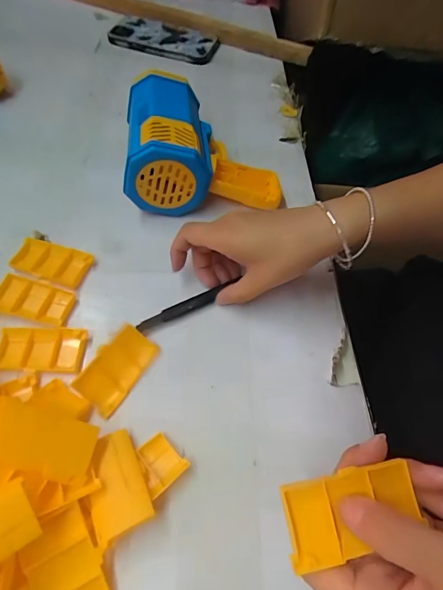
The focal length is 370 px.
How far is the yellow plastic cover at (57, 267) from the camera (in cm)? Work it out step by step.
Endpoints: (18, 250), (87, 274)
Actual size: about 6.7 cm
Size in the image = sqrt((87 - 18)^2 + (274 - 250)^2) = 73 px
Depth = focal length * actual size / size in the image = 370 * 6.7 / 73 = 34.0 cm
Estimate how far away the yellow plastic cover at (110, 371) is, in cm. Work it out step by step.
Endpoints: (144, 336), (89, 403)
Actual size: about 6.7 cm
Size in the image = sqrt((144 - 89)^2 + (403 - 336)^2) = 87 px
Depth = focal length * actual size / size in the image = 370 * 6.7 / 87 = 28.5 cm
